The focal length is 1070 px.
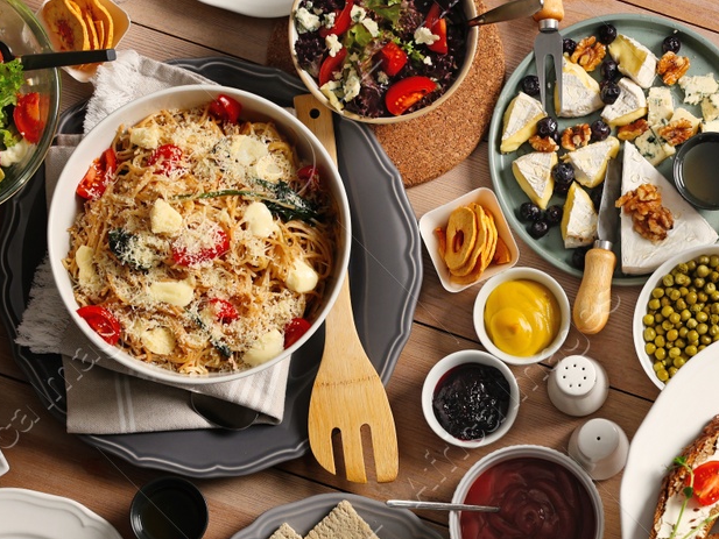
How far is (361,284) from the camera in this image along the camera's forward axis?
2251 mm

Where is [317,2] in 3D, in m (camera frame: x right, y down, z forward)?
(-0.08, -0.53, 2.28)

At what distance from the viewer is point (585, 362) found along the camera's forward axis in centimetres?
215

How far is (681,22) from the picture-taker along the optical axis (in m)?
2.35

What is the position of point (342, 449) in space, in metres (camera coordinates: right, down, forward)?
(-0.04, 0.38, 2.23)

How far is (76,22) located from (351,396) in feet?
3.21

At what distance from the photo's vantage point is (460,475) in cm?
224

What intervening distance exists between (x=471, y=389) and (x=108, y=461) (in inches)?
31.1

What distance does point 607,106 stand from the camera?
2296mm

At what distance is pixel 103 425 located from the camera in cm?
223

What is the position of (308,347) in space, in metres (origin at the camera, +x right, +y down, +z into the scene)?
(-0.10, 0.16, 2.24)

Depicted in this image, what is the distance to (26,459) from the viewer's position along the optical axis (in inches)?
93.0

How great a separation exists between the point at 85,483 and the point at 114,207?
603 millimetres

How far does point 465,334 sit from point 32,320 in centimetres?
89

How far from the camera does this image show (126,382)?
224 centimetres

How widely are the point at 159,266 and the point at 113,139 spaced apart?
0.29 metres

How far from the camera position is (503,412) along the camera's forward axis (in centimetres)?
221

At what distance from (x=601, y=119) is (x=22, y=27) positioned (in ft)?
4.01
